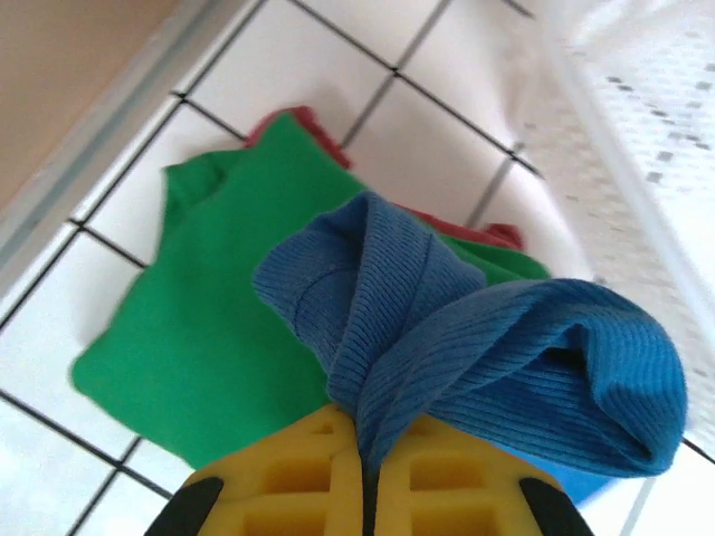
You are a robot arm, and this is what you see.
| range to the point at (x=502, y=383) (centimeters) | 9 |
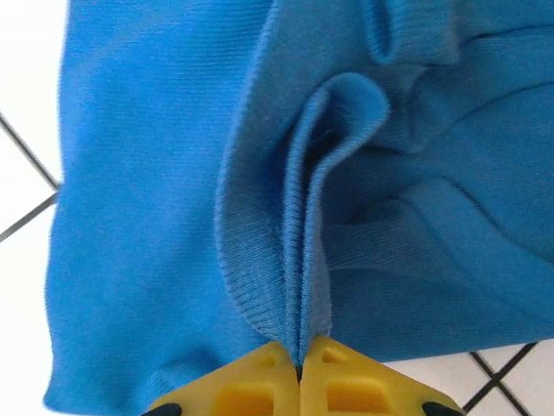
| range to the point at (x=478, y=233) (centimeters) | 17 |
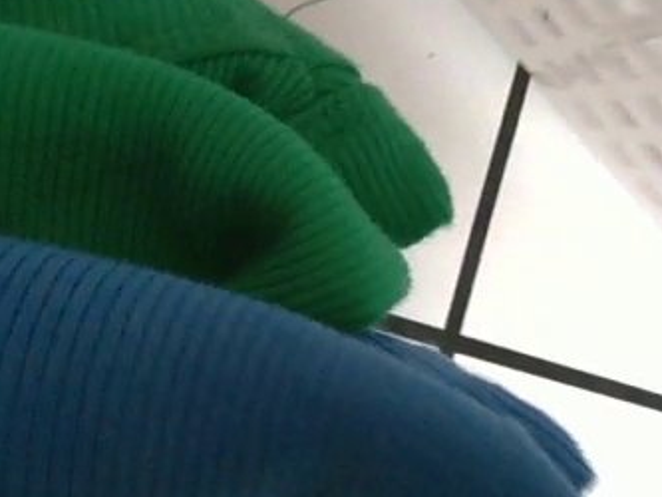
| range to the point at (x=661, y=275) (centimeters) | 18 |
